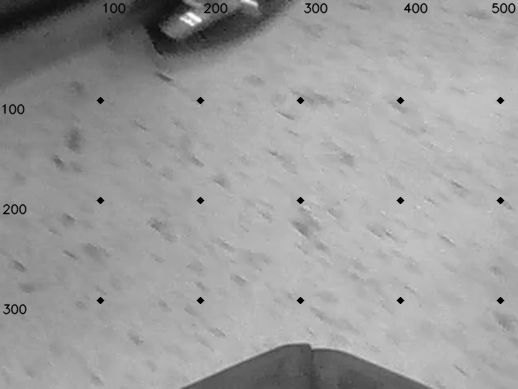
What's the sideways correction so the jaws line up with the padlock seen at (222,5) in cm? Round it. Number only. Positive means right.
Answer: -2
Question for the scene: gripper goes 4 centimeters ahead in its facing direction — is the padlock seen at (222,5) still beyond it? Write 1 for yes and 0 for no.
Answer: 1
